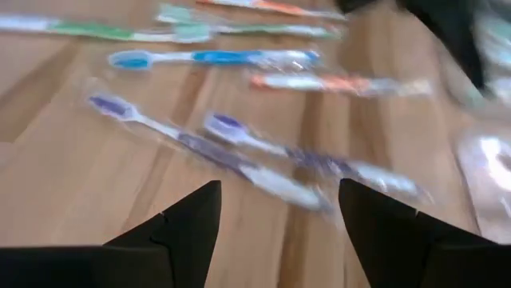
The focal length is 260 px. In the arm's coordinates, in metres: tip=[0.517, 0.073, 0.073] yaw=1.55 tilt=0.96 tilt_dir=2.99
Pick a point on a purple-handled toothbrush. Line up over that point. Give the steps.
Purple-handled toothbrush: at (222, 125)
Where the gripper would land: (257, 231)
Offset right in the picture: about -0.030 m
Offset up in the picture: about 0.075 m
Picture right, in the arm's axes = (cos(yaw), sin(yaw)) = (cos(1.55), sin(1.55)) = (0.021, 1.000)
Picture up, in the arm's axes = (-sin(yaw), cos(yaw)) = (-1.000, 0.021)
Move = offset right * picture right + offset up * picture up = -0.030 * (0.021, 1.000) + 0.075 * (-1.000, 0.021) = (-0.076, -0.028) m
New position = tip + move = (0.517, 0.073) + (-0.076, -0.028) = (0.441, 0.045) m
Distance to move = sqrt((-0.076)^2 + (-0.028)^2) = 0.081 m
Lined up already (within 0.02 m)? 0.081 >= 0.02, so no
